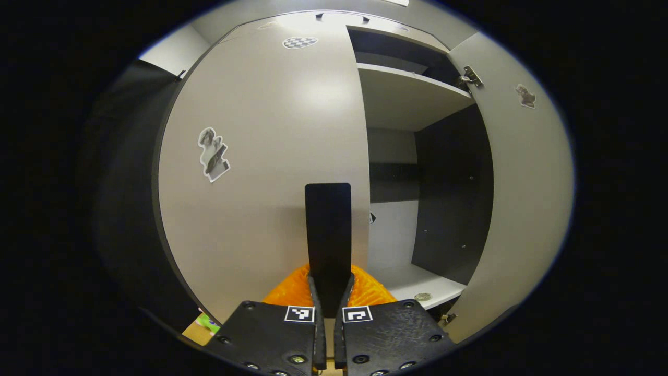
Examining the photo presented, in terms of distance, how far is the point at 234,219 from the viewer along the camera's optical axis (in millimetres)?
140

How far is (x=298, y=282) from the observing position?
4.06 inches

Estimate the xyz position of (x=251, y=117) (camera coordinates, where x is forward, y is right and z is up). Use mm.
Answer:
(138, -80, 84)

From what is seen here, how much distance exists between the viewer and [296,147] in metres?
0.15

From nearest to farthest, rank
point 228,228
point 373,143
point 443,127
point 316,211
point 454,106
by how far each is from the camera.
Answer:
point 316,211
point 228,228
point 454,106
point 443,127
point 373,143

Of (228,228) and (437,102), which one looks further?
(437,102)

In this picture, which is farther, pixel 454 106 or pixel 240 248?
pixel 454 106

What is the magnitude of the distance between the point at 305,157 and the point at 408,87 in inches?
8.83

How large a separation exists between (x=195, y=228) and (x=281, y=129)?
0.500 ft

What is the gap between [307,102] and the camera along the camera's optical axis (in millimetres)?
146

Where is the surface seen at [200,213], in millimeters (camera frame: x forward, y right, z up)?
(135, -139, -27)

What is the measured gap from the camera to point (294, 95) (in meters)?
0.14

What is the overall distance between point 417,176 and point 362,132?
37.1 cm

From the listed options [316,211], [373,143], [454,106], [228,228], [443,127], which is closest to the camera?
[316,211]

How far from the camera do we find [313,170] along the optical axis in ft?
0.49

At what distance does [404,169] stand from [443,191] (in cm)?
15.0

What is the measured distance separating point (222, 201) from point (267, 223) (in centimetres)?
5.4

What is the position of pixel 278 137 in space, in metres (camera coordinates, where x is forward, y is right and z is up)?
(0.143, -0.050, 0.056)

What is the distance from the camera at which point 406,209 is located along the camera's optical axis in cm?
44.8

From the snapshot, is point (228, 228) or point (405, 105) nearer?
point (228, 228)

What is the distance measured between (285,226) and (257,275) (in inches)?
2.95

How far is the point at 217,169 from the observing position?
0.447 feet

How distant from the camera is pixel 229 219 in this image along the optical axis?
140 millimetres
